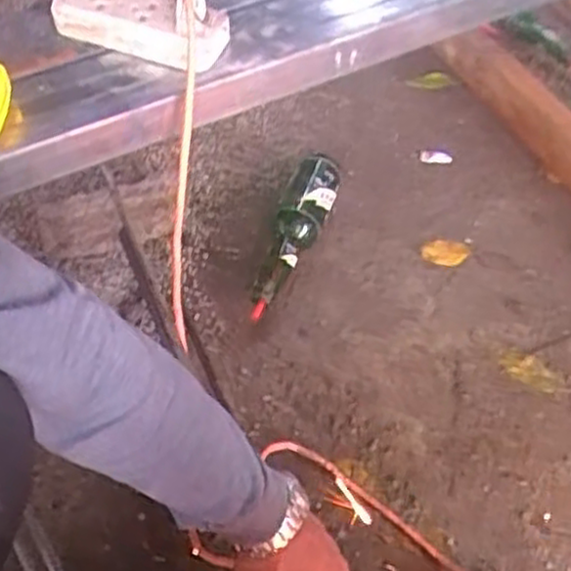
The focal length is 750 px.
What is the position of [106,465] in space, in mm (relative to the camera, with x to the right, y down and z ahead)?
(-115, 115, 478)

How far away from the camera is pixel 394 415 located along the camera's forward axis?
846 millimetres

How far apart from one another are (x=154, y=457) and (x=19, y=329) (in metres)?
0.16

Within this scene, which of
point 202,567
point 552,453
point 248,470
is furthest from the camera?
point 552,453

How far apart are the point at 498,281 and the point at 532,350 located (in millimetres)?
110

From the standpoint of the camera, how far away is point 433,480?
2.650 ft

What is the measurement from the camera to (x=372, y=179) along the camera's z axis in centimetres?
112.3

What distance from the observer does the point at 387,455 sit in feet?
2.67

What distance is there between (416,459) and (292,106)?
2.067 feet

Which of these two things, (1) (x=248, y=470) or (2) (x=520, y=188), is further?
(2) (x=520, y=188)

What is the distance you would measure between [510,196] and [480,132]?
0.13 meters

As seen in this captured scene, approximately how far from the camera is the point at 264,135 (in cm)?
114.5

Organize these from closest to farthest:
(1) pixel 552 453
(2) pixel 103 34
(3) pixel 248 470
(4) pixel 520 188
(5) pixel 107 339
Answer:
(5) pixel 107 339 → (3) pixel 248 470 → (2) pixel 103 34 → (1) pixel 552 453 → (4) pixel 520 188

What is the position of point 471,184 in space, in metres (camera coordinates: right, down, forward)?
(0.268, -0.146, 1.089)

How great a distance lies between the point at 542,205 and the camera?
1071 millimetres

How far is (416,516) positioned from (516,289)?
36.1 centimetres

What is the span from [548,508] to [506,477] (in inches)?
1.95

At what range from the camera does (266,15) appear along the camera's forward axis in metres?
0.65

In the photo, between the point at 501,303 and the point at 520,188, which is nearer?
the point at 501,303

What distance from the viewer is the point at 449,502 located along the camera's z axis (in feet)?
2.59

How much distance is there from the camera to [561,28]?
1629 millimetres

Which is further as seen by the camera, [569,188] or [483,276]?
[569,188]

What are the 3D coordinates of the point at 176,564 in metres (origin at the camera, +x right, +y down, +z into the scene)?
(-0.105, 0.269, 0.724)
